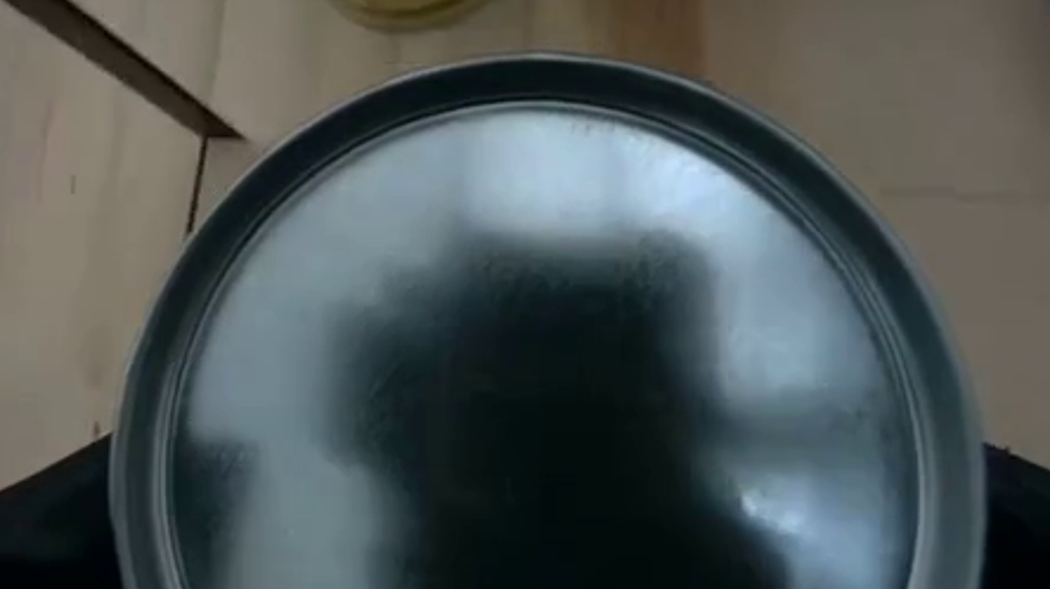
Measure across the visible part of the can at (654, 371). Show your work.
Actual size ≈ 6.4 cm
Edges: (128, 371), (956, 371)
Apparent size = 956 - 128 = 828 px
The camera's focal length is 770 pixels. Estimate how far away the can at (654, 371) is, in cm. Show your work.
Distance from the camera = focal length × actual size / apparent size = 770 × 6.4 / 828 = 6.0 cm
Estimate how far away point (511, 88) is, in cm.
6.4
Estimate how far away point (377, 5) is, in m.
0.196
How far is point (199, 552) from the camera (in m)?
0.060
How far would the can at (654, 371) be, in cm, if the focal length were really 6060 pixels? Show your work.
Distance from the camera = focal length × actual size / apparent size = 6060 × 6.4 / 828 = 46.8 cm
